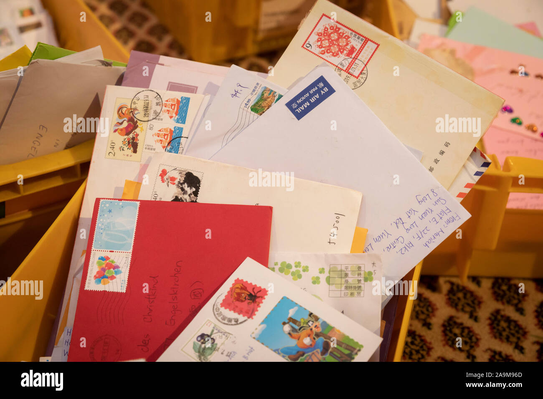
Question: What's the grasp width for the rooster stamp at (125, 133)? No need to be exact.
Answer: 1 inch wide.

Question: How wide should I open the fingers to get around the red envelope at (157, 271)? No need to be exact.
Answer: I'd say 4 inches.

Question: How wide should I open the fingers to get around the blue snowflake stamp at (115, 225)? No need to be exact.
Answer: Maybe 1 inch.

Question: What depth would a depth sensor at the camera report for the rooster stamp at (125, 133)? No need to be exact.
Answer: I'd estimate 17 inches.

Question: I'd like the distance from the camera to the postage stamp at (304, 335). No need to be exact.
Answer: Estimated at 14 inches.

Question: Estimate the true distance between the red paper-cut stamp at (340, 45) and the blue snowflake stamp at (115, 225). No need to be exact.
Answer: approx 8 inches

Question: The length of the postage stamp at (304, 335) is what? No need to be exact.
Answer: About 2 inches.

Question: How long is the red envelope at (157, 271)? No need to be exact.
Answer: 6 inches.

